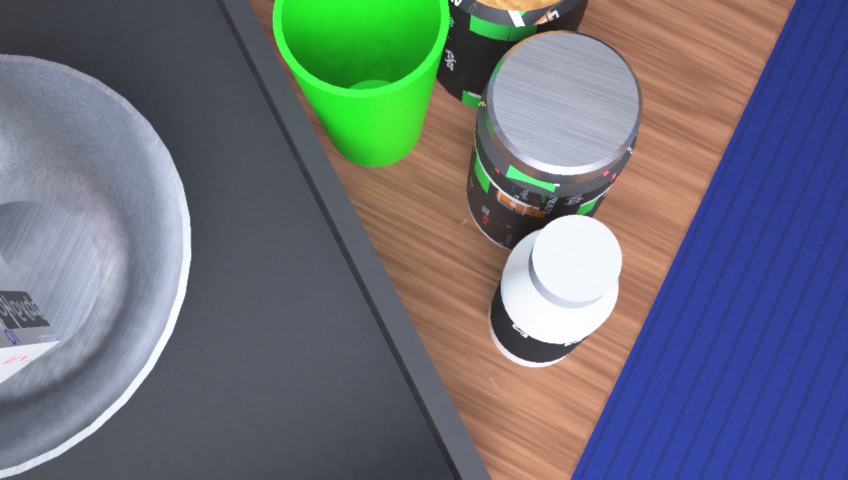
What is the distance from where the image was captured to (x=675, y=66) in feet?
1.487

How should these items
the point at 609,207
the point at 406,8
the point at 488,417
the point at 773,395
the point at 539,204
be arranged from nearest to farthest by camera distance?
the point at 539,204
the point at 406,8
the point at 488,417
the point at 609,207
the point at 773,395

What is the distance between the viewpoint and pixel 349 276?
0.421 meters

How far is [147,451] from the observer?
40.0 cm

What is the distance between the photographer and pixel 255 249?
425mm

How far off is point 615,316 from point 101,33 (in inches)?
11.38

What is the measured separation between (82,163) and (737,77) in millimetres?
321

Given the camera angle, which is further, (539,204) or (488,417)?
(488,417)

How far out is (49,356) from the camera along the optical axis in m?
0.407

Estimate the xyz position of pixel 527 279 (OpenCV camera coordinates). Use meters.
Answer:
(0.037, 0.014, 0.321)

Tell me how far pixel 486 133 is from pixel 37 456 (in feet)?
0.704

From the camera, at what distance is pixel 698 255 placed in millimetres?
1161

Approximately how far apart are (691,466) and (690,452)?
0.054 feet

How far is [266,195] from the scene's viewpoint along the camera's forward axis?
43.2cm

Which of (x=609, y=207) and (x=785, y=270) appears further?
(x=785, y=270)

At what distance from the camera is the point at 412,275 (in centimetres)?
42.5

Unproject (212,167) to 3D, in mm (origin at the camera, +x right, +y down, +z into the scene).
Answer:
(-102, -35, 435)
